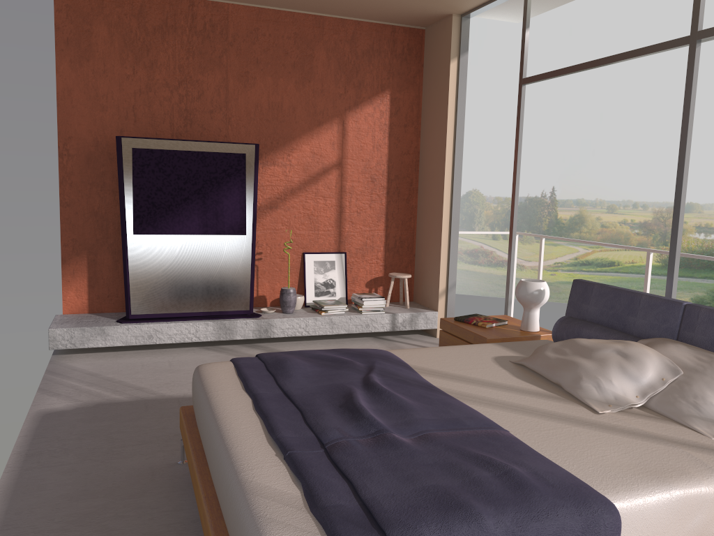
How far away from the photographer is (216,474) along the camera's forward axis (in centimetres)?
220

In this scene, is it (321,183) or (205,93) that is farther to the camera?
(321,183)

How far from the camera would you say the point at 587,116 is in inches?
834

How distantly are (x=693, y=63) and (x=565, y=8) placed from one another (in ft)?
64.9

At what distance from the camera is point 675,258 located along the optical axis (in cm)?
367

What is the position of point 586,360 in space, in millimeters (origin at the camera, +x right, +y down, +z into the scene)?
(1085, 436, 2921)

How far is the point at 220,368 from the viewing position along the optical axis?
3.08 meters

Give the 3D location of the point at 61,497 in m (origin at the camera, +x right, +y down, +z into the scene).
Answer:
(-1.39, 1.07, 2.90)

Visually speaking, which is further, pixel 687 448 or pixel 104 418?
pixel 104 418

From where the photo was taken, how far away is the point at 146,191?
17.3 ft

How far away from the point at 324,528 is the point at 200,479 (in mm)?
985

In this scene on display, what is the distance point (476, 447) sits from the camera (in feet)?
7.08

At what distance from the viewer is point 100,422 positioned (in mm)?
3808

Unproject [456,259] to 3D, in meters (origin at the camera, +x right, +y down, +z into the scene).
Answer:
(1.00, -0.09, 6.22)

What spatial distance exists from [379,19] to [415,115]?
1.02 metres

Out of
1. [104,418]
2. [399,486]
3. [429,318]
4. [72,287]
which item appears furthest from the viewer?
[429,318]

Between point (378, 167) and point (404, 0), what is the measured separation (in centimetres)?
164

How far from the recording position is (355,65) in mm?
6218

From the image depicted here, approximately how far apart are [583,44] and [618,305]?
20099 mm

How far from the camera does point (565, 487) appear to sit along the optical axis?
1.90 meters

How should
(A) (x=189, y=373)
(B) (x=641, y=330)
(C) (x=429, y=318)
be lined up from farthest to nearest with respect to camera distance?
(C) (x=429, y=318), (A) (x=189, y=373), (B) (x=641, y=330)

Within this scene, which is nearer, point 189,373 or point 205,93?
point 189,373

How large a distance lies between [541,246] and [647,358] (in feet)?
11.1
